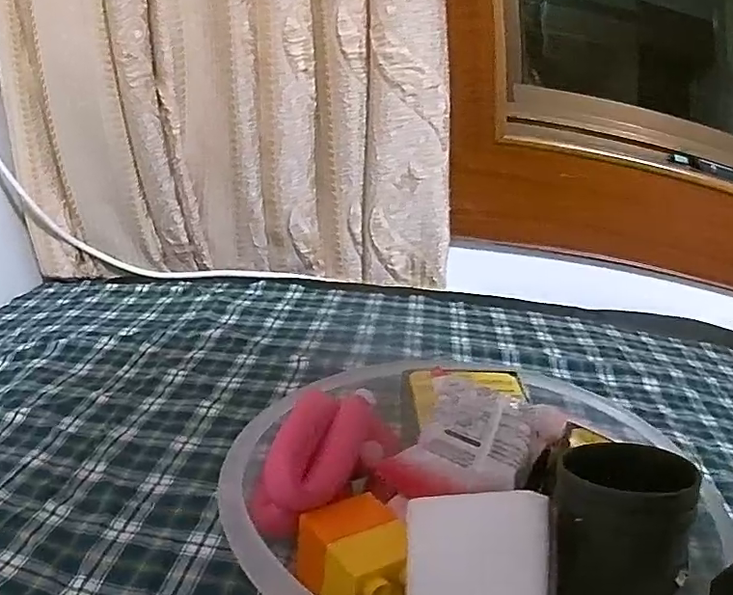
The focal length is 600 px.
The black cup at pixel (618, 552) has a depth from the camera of 148 millimetres.
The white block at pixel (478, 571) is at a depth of 150 millimetres.
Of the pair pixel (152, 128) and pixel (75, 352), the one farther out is pixel (152, 128).
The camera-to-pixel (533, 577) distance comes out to 145 millimetres.
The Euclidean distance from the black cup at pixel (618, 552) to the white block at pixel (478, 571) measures 42 millimetres.
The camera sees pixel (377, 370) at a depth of 305 millimetres.
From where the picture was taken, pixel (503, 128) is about 530 millimetres away.
